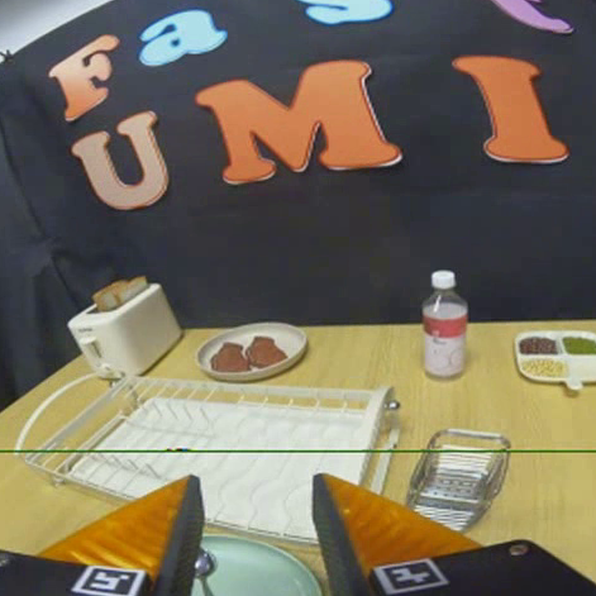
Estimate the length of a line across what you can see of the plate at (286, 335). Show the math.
Actual size ≈ 21.0 cm
Edge pixels: (199, 366), (305, 337)
Size in the image = √((305 − 199)² + (366 − 337)²) = 110 px
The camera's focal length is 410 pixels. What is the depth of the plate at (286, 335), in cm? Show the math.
Distance from the camera = focal length × actual size ÷ size in the image = 410 × 21.0 ÷ 110 = 78.3 cm
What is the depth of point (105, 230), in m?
1.130
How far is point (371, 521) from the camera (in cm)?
10.8
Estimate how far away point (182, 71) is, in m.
0.736
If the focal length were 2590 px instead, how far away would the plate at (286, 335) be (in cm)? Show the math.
Distance from the camera = focal length × actual size ÷ size in the image = 2590 × 21.0 ÷ 110 = 494.5 cm
